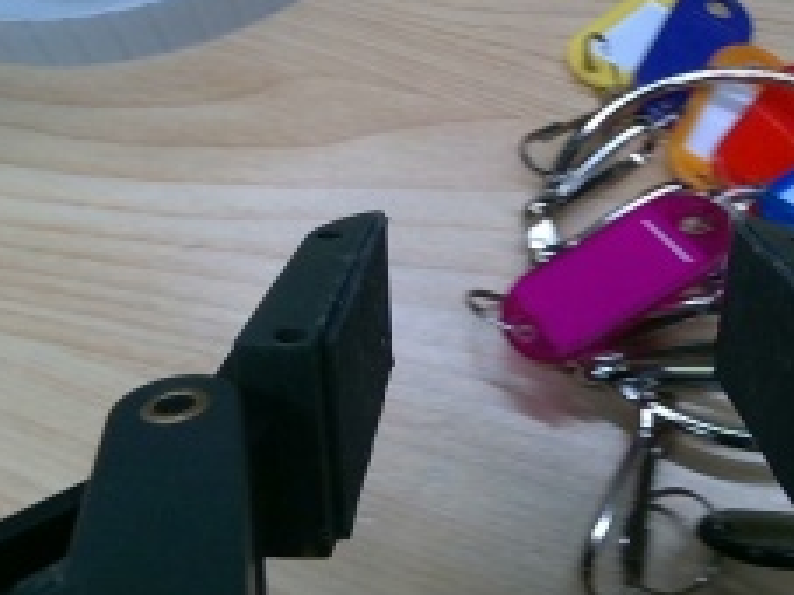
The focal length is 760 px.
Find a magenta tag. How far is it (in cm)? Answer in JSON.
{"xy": [613, 281], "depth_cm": 14.1}
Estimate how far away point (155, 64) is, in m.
0.20
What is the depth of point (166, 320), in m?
0.16
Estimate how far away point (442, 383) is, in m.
0.15
